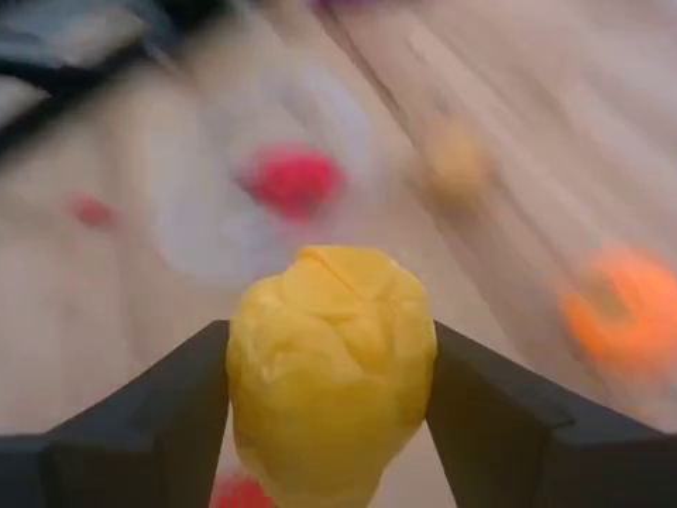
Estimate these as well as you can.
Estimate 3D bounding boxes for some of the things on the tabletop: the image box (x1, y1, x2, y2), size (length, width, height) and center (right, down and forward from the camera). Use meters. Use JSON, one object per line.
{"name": "yellow object", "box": [422, 119, 491, 205], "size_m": [0.073, 0.040, 0.034], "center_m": [0.082, -0.068, 0.329]}

